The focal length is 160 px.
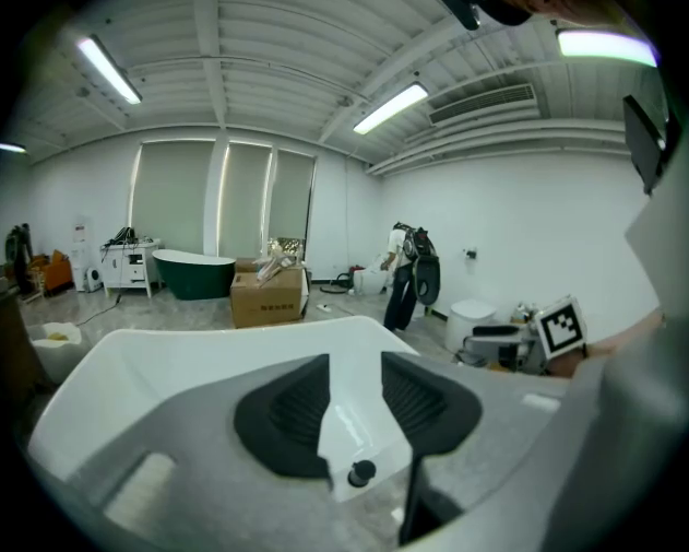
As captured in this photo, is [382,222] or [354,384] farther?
[382,222]

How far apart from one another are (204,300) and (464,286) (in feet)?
12.705

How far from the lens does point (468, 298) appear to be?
2070mm

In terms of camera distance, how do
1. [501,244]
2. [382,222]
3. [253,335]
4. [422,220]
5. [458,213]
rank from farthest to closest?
[382,222]
[422,220]
[458,213]
[501,244]
[253,335]

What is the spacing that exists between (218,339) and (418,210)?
3305 mm

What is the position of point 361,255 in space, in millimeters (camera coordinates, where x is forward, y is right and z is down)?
(3808, 409, -487)

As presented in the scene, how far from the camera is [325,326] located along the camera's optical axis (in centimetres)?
88.4

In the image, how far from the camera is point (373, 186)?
3.550 meters

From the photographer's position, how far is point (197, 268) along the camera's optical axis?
1.893m

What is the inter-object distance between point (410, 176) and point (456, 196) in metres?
1.168

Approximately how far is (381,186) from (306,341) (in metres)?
3.916

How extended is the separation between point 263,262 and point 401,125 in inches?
120.54

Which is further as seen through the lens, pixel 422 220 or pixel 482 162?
pixel 422 220

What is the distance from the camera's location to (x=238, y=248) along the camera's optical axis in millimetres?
2749

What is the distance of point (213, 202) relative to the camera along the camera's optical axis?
2309mm

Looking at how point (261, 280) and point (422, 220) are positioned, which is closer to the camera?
point (261, 280)

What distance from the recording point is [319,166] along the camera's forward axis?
9.673 ft

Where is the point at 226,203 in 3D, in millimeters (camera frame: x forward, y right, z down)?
(2460, -2121, -1272)

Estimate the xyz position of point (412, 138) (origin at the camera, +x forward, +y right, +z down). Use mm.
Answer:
(2218, 1161, -2400)

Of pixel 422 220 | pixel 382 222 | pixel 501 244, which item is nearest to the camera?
pixel 501 244

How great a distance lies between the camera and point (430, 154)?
208.2cm

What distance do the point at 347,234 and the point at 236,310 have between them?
266.7 centimetres

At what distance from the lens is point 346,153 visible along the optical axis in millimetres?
2921
